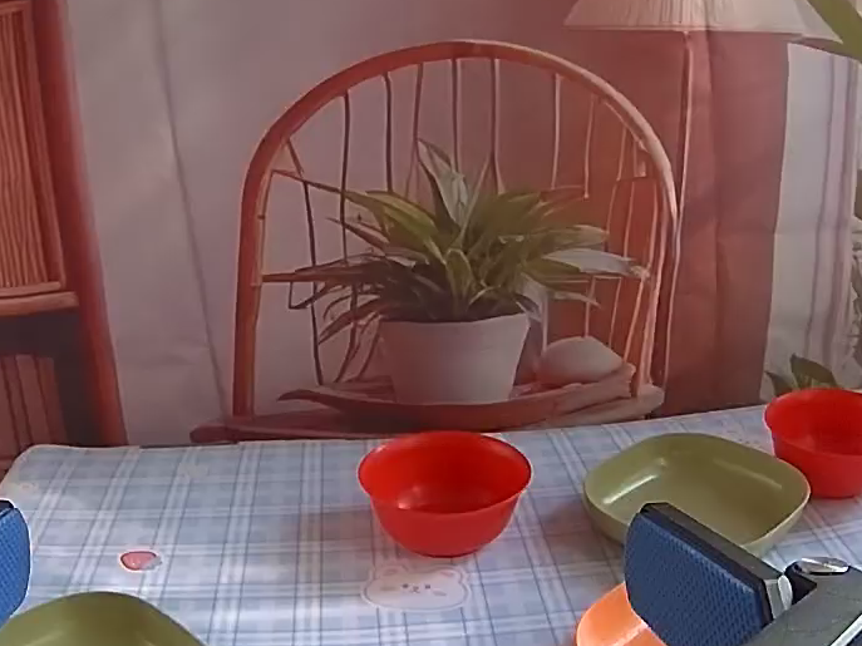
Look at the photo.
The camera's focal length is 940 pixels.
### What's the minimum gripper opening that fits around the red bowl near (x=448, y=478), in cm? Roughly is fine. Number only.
11

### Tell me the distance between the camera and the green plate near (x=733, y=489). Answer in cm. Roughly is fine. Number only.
63

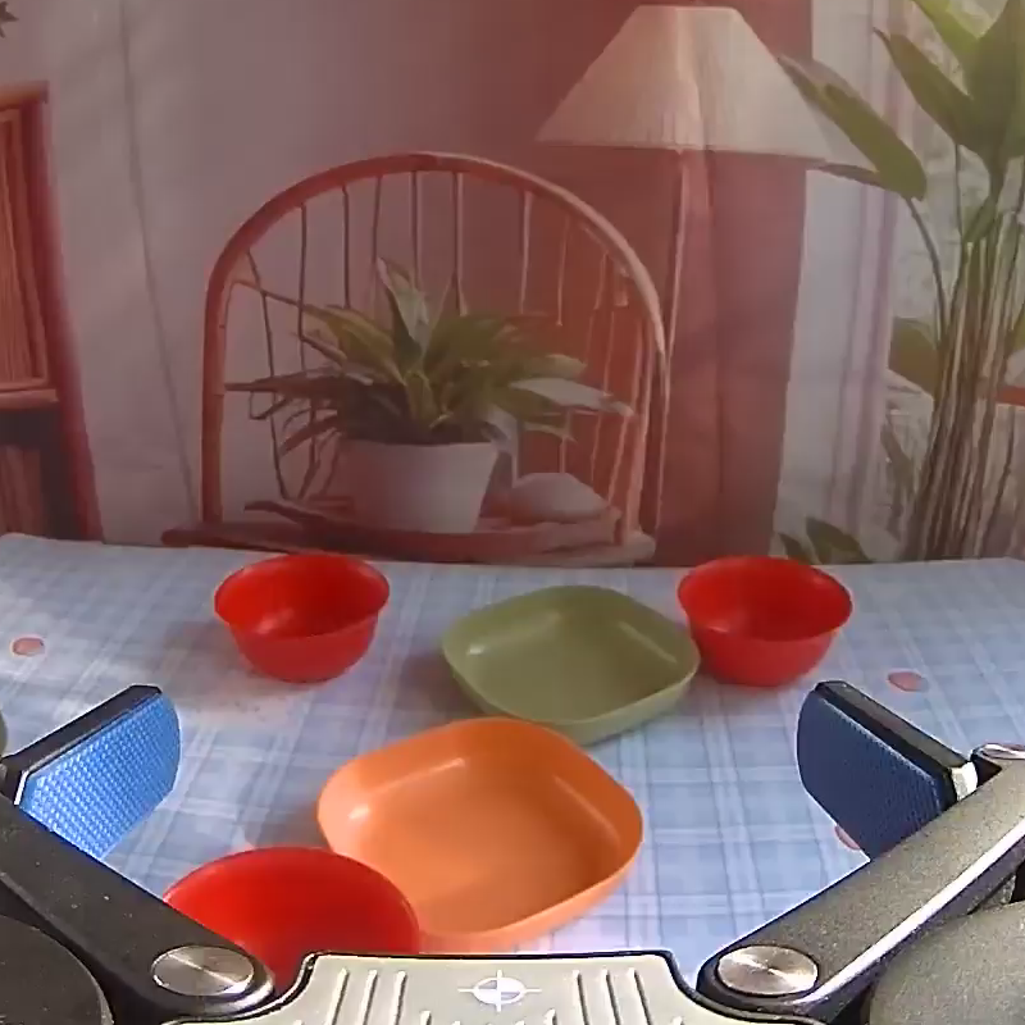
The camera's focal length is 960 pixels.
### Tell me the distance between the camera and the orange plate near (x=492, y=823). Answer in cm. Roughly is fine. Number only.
48

